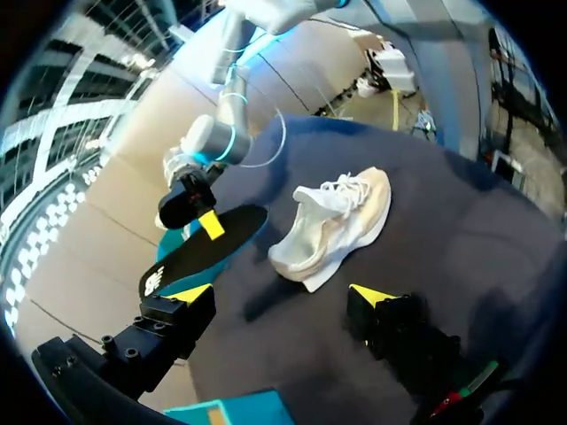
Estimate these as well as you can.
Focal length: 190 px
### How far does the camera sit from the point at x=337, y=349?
Estimated at 260mm.

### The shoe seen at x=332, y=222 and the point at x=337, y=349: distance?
About 227mm, straight-line.

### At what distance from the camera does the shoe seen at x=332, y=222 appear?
Around 287mm.

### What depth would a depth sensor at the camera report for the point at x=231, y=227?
256mm, roughly.

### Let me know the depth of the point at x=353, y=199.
It's roughly 306mm from the lens.

